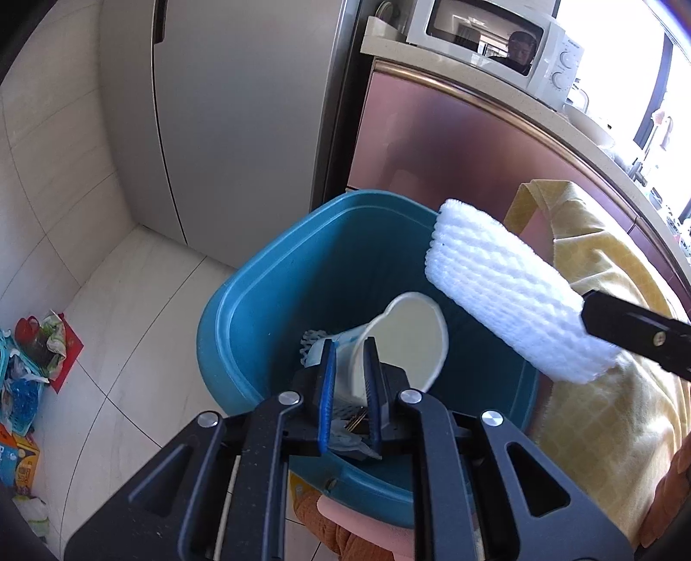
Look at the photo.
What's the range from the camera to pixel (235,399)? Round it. 10 cm
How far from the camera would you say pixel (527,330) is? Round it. 11 cm
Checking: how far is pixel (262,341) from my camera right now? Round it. 19 cm
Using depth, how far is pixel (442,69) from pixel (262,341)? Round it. 52 cm
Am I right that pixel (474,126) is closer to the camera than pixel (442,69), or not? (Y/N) N
